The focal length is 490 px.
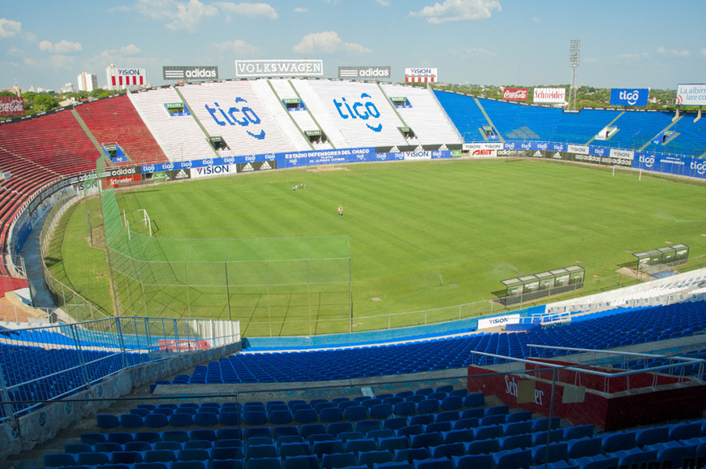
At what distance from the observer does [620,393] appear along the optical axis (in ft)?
23.9

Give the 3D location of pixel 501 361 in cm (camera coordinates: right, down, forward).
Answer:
(366, 312, 1201)

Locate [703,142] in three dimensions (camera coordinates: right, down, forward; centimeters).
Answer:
(4139, -1089, 5769)

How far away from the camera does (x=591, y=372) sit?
6309 mm

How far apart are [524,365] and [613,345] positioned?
15.7 feet

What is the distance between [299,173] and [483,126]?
34.2 meters

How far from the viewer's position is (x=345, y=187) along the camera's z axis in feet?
168

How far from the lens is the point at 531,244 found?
3225 cm

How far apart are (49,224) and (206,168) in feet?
84.3

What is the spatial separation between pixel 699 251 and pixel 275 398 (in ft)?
102

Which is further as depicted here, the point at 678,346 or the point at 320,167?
the point at 320,167

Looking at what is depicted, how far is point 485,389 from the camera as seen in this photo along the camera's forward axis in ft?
31.6

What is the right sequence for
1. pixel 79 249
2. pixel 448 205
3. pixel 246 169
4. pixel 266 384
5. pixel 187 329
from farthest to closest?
pixel 246 169 → pixel 448 205 → pixel 79 249 → pixel 187 329 → pixel 266 384

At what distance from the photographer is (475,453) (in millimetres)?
6613

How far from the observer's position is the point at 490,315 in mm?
22750

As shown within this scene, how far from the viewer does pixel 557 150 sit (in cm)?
6988

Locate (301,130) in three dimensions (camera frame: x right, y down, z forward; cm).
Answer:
(-760, -1537, 7194)

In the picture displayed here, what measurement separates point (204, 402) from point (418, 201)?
35925 millimetres

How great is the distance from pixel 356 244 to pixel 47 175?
107ft

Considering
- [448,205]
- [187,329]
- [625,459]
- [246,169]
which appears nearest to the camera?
[625,459]

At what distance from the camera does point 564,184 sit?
171 feet

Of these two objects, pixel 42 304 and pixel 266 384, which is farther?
pixel 42 304

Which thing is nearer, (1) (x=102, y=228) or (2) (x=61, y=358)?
(2) (x=61, y=358)
